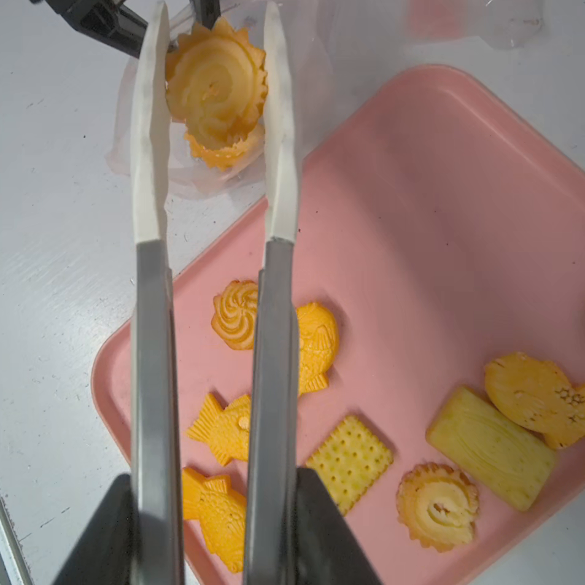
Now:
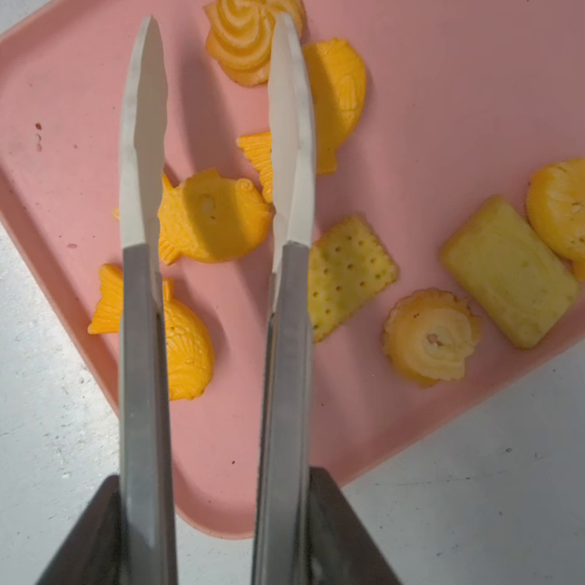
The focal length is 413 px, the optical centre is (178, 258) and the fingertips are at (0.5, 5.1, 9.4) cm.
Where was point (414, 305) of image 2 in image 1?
[414, 480]
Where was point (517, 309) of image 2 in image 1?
[502, 477]
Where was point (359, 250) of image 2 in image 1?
[359, 442]
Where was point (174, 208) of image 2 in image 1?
[222, 426]
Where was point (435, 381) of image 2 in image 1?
[449, 545]
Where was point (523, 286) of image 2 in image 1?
[502, 458]
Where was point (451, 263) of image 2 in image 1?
[436, 443]
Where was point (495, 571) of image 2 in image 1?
out of view
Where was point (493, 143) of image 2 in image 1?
[447, 344]
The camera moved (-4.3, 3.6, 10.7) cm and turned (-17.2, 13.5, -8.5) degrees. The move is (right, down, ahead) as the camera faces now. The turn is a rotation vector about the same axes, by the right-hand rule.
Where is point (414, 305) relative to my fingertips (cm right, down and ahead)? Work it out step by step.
Match in image 1: (414, 480)
Lens distortion: small
Without the rotation = (414, 480) rotated by (17.2, -13.5, 8.5) degrees = (261, 346)
Parallax in x = 261 − 414 = -153 px
Pixels from centre = 261 − 178 = 83 px
Depth = (focal length × move right − pixels from centre × move ahead) / parallax = (413 × (-4.3) − 83 × 10.7) / (-153) = (-1775.9 − 888.1) / (-153) = -2664 / (-153) = 17.4 cm
Right of the camera ≈ 9.8 cm
Down from the camera ≈ 1.8 cm
Offset = (right, down, depth) − fingertips = (9.8, 1.8, 17.4) − (0.5, 5.1, 9.4) = (9.3, -3.3, 8.0) cm
If I closed now, would that point be between the fingertips? no
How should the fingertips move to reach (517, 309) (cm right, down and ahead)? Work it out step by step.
Match in image 1: (502, 477)
Lens distortion: small
Without the rotation = (502, 477) rotated by (17.2, -13.5, 8.5) degrees = (325, 348)
Parallax in x = 325 − 517 = -192 px
Pixels from centre = 325 − 178 = 147 px
Depth = (focal length × move right − pixels from centre × move ahead) / parallax = (413 × (-4.3) − 147 × 10.7) / (-192) = (-1775.9 − 1572.9) / (-192) = -3348.8 / (-192) = 17.4 cm
Right of the camera = (x − centre x) × depth / focal length = (517 − 178) × 17.4 / 413 = 14.3 cm
Down from the camera = (y − centre y) × depth / focal length = (309 − 258) × 17.4 / 413 = 2.1 cm
Offset = (right, down, depth) − fingertips = (14.3, 2.1, 17.4) − (0.5, 5.1, 9.4) = (13.8, -3.0, 8.0) cm
If I closed now, would that point be between the fingertips? no
